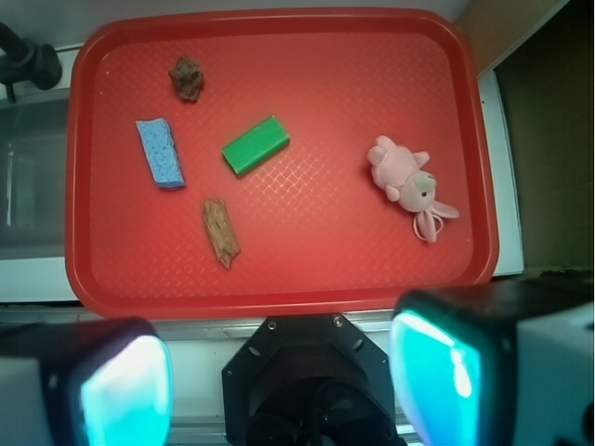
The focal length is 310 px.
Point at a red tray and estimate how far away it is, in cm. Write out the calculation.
Pixel: (279, 302)
Edges: (67, 172), (483, 153)
Apparent size = sqrt((483 - 67)^2 + (172 - 153)^2) = 416 px
Actual size ≈ 41.2 cm
Distance from the camera = focal length * actual size / apparent size = 310 * 41.2 / 416 = 30.7 cm
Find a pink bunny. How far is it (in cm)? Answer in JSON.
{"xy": [406, 177], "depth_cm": 28.0}
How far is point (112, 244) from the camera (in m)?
0.298
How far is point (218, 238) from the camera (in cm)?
29.0
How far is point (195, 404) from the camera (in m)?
0.295
